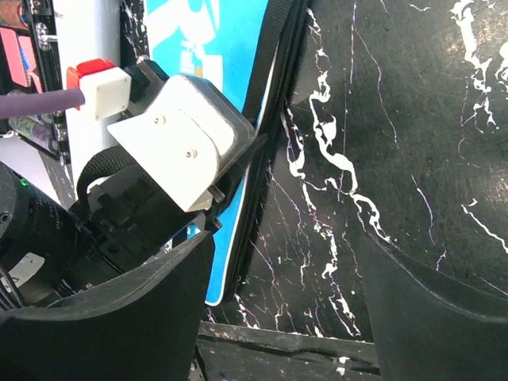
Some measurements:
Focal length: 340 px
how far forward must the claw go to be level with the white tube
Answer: Approximately 0.305m
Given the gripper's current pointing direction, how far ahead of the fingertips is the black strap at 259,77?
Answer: Approximately 0.183m
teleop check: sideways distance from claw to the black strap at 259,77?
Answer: Left: 0.024m
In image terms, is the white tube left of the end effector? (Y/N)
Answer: Y
